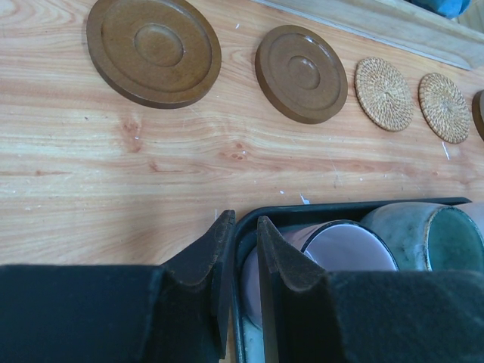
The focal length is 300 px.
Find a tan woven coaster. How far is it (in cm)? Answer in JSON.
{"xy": [383, 96], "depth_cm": 36.0}
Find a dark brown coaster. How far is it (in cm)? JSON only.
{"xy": [155, 48], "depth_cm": 24.8}
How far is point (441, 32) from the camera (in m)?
0.38
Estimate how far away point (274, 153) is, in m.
0.28
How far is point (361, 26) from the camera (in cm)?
36.1
